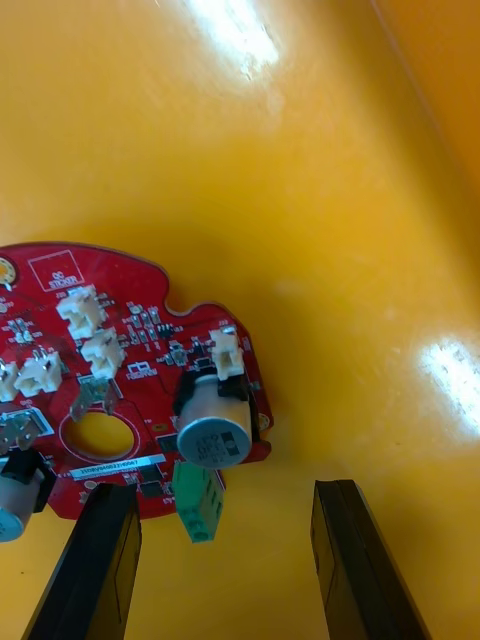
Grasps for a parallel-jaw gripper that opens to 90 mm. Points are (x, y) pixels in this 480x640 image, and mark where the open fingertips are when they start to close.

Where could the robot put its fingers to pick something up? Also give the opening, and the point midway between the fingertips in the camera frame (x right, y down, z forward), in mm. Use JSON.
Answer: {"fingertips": [[125, 400], [293, 386]], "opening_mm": 41, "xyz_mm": [-5, 20, 94]}

